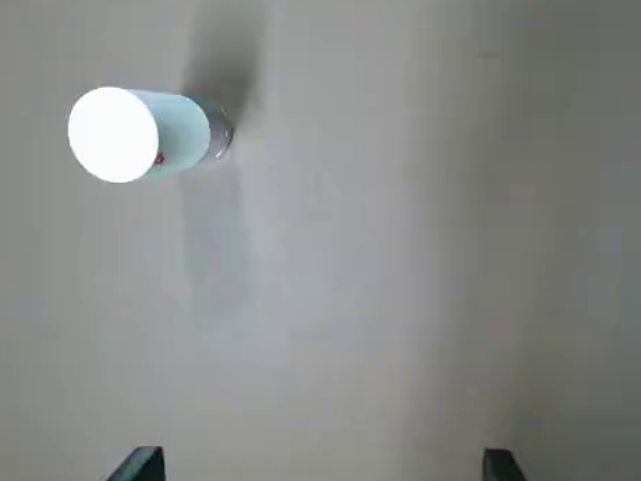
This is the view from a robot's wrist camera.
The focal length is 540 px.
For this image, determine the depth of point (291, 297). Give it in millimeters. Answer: about 559 mm
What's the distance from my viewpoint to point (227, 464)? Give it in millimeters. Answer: about 610 mm
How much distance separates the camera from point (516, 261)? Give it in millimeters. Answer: about 527 mm
